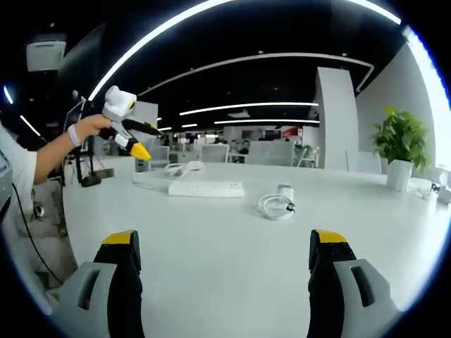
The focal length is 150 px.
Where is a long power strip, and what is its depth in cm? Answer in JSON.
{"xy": [179, 188], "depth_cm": 39.3}
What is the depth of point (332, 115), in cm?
221.3
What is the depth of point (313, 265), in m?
0.068
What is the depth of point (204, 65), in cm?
261.3
